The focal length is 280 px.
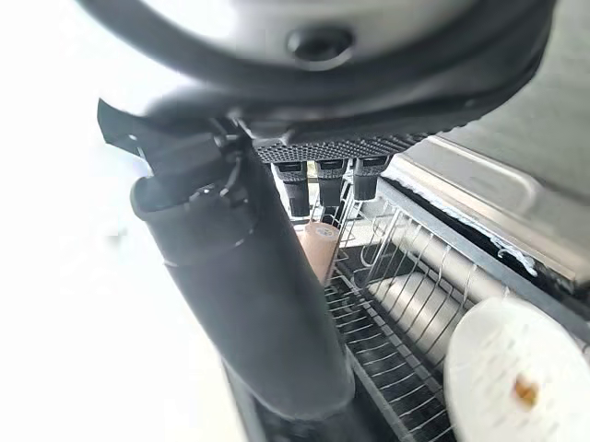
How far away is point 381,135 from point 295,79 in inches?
1.04

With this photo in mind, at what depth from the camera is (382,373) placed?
43.9 cm

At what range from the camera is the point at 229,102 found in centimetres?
5.0

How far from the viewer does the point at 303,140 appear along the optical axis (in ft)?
0.209

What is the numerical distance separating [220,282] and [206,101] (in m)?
0.039

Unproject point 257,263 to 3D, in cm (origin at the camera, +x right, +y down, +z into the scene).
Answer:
(-0.9, 0.8, 6.6)

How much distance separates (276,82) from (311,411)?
0.094 meters

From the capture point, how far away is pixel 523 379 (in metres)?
0.273

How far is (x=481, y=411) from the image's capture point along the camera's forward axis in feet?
1.008

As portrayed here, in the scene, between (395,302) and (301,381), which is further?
(395,302)

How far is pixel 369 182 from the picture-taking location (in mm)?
145

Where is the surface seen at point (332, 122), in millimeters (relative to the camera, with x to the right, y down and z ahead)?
(8, -22, 55)

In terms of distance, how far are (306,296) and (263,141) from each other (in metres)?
0.044

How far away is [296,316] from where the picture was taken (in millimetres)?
74

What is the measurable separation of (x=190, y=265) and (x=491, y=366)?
372mm

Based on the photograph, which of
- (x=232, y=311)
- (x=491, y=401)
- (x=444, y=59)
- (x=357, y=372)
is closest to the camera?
(x=444, y=59)

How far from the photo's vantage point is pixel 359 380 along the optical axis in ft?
1.392

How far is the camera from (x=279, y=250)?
0.226 feet

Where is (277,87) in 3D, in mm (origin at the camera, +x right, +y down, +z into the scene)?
(-3, -25, 48)

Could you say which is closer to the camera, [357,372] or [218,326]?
[218,326]

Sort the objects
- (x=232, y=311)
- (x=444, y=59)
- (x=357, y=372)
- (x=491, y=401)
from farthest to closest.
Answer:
(x=357, y=372)
(x=491, y=401)
(x=232, y=311)
(x=444, y=59)

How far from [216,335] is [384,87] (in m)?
0.068

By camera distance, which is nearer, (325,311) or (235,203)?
(235,203)
